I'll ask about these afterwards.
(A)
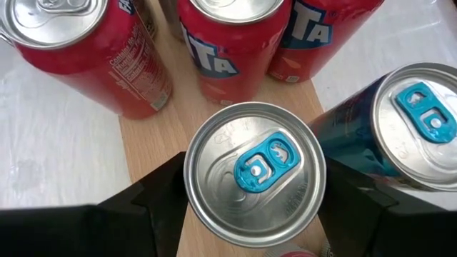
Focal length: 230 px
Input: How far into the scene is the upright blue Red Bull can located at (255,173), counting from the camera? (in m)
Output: It's 0.083 meters away.
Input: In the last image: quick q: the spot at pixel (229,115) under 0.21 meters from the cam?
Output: Yes
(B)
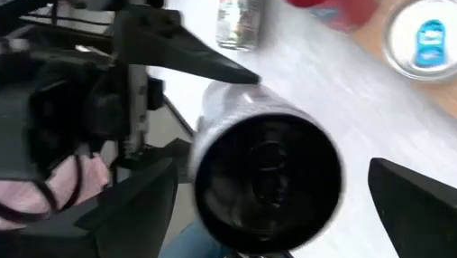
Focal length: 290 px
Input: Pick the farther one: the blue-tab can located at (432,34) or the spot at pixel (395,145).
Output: Looks like the spot at pixel (395,145).
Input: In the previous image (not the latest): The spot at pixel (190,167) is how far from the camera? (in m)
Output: Depth: 0.085 meters.
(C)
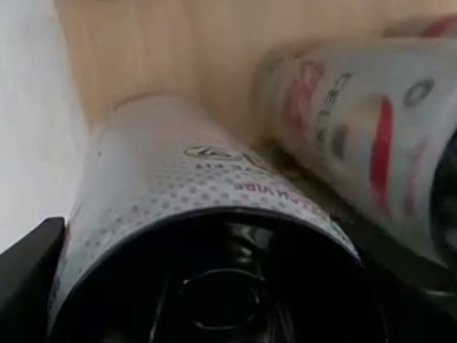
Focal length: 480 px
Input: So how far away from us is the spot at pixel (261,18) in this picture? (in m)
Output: Maybe 0.235 meters.
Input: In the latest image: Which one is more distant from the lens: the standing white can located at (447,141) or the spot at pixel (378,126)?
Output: The spot at pixel (378,126) is the more distant one.
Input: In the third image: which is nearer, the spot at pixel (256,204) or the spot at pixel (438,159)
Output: The spot at pixel (256,204) is in front.
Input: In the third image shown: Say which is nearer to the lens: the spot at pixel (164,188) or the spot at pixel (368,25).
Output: The spot at pixel (164,188) is closer to the camera.
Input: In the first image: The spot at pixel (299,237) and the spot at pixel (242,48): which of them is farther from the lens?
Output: The spot at pixel (299,237) is further.
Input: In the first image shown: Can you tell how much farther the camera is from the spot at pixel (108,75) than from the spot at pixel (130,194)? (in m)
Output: Just about 0.067 meters.
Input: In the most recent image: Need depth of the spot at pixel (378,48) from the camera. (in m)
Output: Depth: 0.169 meters.
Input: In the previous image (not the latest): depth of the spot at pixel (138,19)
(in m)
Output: 0.151 meters.
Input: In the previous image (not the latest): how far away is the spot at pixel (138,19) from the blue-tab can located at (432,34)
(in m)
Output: That's roughly 0.158 meters.
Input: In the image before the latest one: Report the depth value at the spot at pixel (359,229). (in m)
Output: The spot at pixel (359,229) sits about 0.352 meters away.
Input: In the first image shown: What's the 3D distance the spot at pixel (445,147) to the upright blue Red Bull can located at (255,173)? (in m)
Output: My estimate is 0.069 meters.
